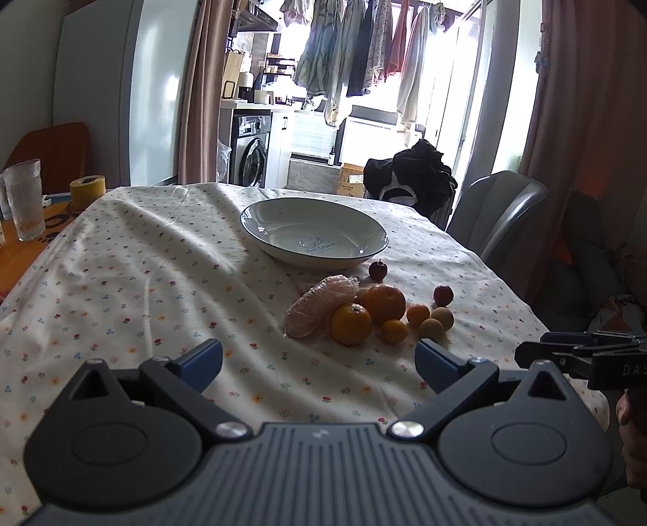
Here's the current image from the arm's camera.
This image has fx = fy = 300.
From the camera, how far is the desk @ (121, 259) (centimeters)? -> 31.9
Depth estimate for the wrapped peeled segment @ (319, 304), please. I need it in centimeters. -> 27.1
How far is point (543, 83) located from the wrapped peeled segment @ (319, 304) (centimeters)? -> 129.3
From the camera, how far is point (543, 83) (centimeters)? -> 77.0
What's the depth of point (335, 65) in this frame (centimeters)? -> 180.6
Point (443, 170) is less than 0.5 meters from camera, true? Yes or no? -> no
